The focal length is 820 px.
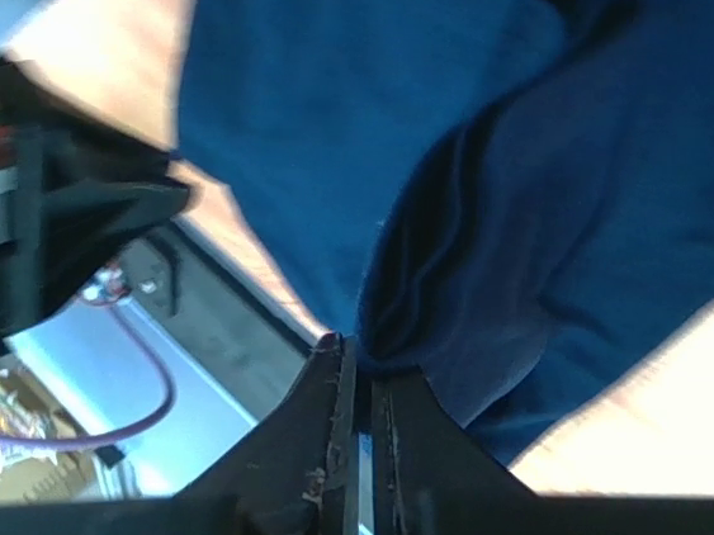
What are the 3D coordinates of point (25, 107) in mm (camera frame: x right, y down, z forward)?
(-81, -39, 200)

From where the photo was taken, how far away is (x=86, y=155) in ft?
0.83

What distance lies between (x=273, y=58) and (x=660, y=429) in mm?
188

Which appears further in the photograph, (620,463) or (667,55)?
(620,463)

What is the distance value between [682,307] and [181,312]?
36.6 centimetres

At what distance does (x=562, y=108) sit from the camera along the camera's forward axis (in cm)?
20.4

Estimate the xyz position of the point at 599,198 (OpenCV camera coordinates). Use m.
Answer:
(0.066, -0.019, 0.220)

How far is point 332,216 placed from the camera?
0.32 m

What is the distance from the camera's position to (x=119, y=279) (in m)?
0.56

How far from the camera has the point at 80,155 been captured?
0.802 feet

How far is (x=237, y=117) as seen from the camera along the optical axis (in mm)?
324

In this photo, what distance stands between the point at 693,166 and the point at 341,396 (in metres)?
0.14

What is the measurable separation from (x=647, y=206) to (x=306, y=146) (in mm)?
134

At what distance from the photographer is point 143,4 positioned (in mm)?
358

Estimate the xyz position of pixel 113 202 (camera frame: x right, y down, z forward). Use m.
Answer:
(-0.081, -0.022, 0.272)

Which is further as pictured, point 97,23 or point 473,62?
point 97,23

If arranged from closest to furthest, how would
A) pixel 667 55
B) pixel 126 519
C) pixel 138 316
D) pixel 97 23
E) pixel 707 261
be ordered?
pixel 126 519 → pixel 667 55 → pixel 707 261 → pixel 97 23 → pixel 138 316

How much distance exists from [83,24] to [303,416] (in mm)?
364

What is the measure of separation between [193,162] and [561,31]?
204 millimetres

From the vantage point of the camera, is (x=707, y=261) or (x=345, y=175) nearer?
(x=707, y=261)

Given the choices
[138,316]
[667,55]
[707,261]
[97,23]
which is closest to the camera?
[667,55]

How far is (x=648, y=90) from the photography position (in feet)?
0.65

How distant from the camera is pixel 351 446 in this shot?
0.10m
